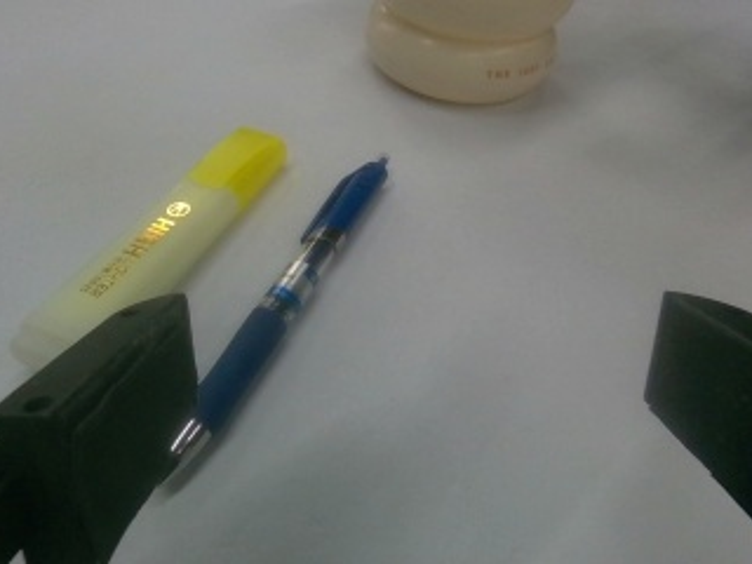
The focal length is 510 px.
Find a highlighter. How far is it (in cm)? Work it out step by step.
Position in the image: (137, 271)
Opposite edges: (132, 231), (178, 281)
Span in the image = sqrt((178 - 132)^2 + (281 - 231)^2) = 68 px
True span: about 2.2 cm
Distance = focal length * true span / span in the image = 510 * 2.2 / 68 = 16.5 cm
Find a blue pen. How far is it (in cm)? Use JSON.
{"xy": [231, 377], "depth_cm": 14.0}
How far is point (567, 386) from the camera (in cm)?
15.7
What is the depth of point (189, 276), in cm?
17.2
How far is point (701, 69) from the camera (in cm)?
32.0
